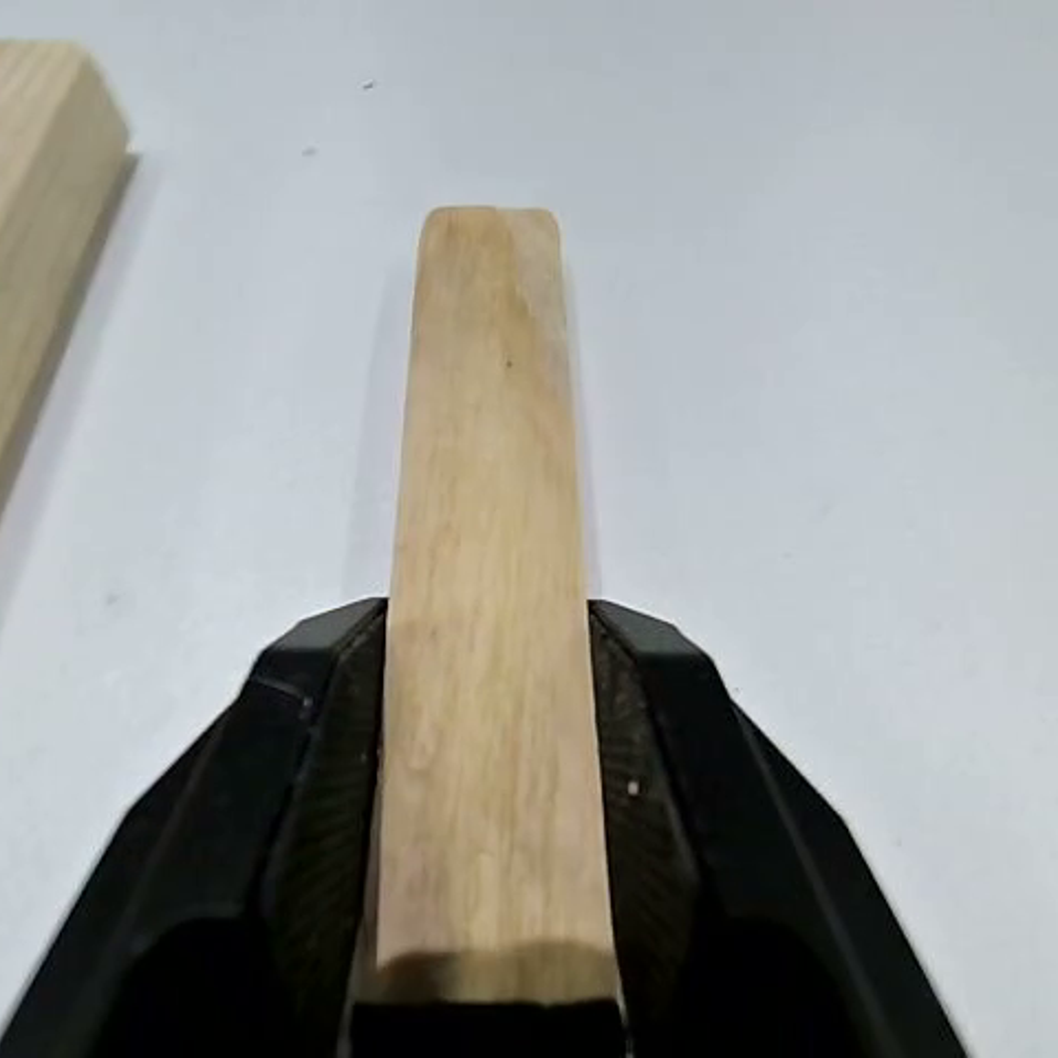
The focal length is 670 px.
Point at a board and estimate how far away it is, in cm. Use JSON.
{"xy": [492, 871], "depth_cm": 7.6}
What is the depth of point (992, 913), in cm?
9.3
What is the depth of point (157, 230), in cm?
14.9
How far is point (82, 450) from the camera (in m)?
0.124
